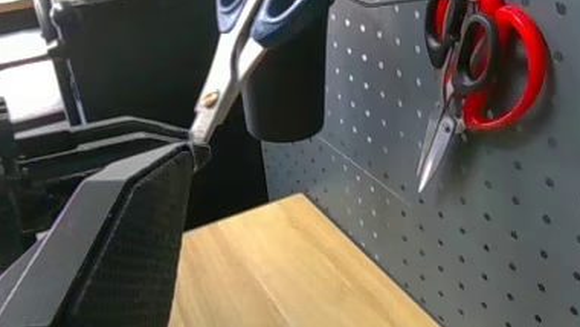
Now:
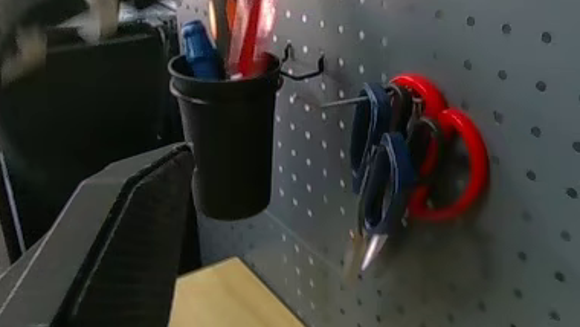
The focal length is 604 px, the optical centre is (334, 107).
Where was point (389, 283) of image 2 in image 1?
[451, 204]
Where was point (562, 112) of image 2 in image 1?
out of view
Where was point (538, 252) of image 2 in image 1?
out of view
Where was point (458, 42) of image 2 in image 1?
out of view
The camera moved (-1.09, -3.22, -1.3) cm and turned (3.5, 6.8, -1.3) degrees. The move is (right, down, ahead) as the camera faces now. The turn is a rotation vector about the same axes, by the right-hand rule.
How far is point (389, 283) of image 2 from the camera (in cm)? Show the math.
Match in image 1: (451, 204)
Lens distortion: small
Corrected for the turn = (451, 204) rotated by (-3.5, -6.8, 1.3) degrees = (376, 242)
Disparity in y = 242 - 283 = -41 px
Pixels from centre = 242 - 107 = 135 px
Depth = (focal length * move down - pixels from centre * move ahead) / disparity = (604 * (-3.22) - 135 * (-1.3)) / (-41) = (-1944.88 - (-175.5)) / (-41) = -1769.38 / (-41) = 43.2 cm
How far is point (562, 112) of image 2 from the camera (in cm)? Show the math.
Match in image 1: out of view, so can't triangulate
Depth ~ 27.7 cm
